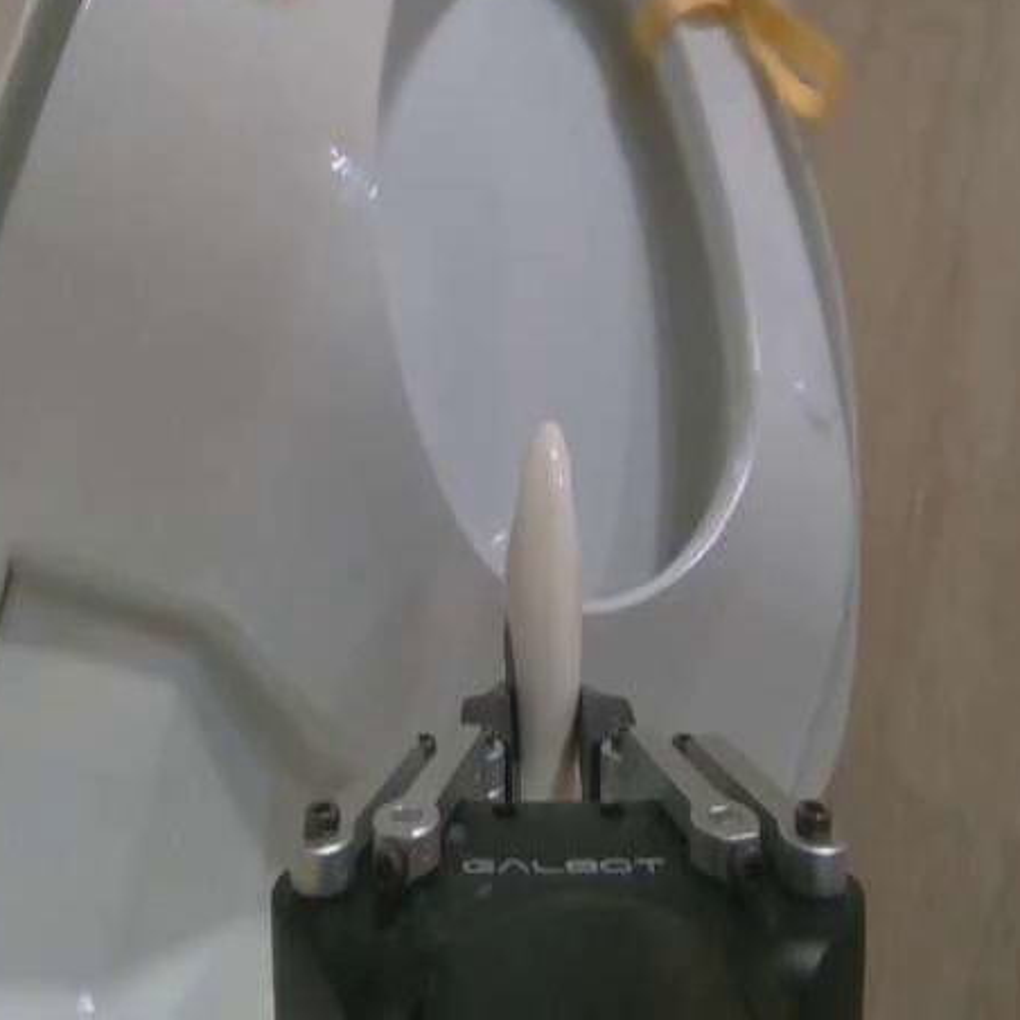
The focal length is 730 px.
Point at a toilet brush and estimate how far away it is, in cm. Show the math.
Position in the image: (547, 592)
Edge pixels: (506, 611), (581, 611)
Size in pixels = 581 - 506 = 75 px
Real size ≈ 1.9 cm
Distance from the camera = focal length * real size / size in pixels = 730 * 1.9 / 75 = 18.5 cm
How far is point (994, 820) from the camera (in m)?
0.555
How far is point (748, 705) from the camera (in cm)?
35.7
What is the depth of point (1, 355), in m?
0.197
